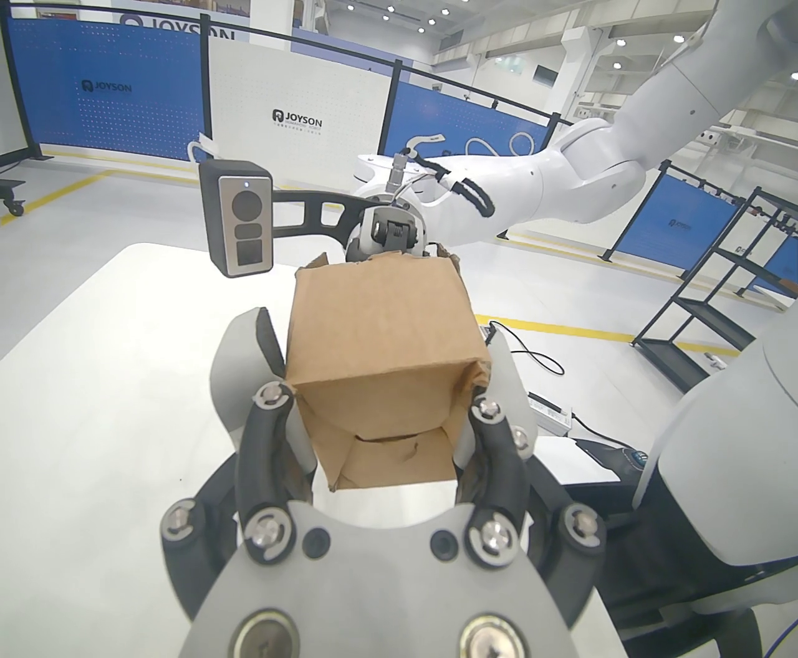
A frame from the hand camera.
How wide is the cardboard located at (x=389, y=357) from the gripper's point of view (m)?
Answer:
about 0.067 m
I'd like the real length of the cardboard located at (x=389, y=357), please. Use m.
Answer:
about 0.103 m
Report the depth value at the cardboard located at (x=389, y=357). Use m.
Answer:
about 0.103 m
